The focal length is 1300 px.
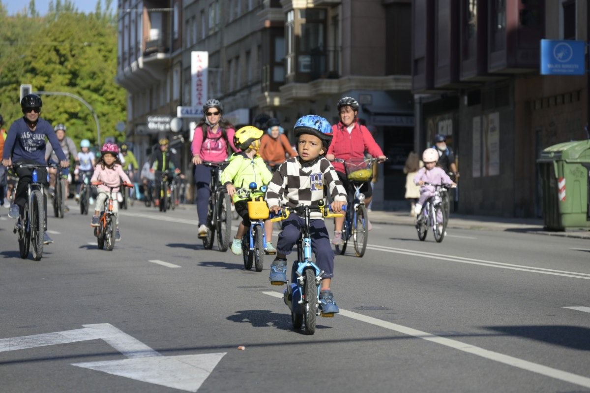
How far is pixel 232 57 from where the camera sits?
196 ft

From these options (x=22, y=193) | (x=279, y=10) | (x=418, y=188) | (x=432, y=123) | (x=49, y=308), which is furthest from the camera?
(x=279, y=10)

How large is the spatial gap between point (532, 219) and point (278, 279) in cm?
2339

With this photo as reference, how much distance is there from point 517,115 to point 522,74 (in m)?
1.12

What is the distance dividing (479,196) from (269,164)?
53.0ft

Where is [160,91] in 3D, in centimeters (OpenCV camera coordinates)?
(-799, -621, 7700)

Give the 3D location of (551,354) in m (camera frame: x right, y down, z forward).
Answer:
(1.48, 0.91, 7.48)

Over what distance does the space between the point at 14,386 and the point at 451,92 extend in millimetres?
33331

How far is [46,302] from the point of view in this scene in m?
10.8

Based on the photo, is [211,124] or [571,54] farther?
[571,54]

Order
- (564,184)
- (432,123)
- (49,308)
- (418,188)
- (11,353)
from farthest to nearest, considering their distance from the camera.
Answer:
(432,123) → (418,188) → (564,184) → (49,308) → (11,353)

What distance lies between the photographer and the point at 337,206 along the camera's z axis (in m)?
8.41

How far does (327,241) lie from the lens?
8617mm

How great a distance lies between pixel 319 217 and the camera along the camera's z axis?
8.62m

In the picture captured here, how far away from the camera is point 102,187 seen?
56.7ft

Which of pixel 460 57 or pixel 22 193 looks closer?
pixel 22 193

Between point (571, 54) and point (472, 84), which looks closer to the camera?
point (571, 54)

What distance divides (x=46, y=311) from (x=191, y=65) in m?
53.2

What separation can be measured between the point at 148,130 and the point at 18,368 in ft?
199

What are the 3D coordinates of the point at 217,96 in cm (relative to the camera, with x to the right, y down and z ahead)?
(-378, -486, 6319)

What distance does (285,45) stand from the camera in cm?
4850

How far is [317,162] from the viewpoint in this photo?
8.82m

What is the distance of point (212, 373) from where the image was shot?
6.97 meters
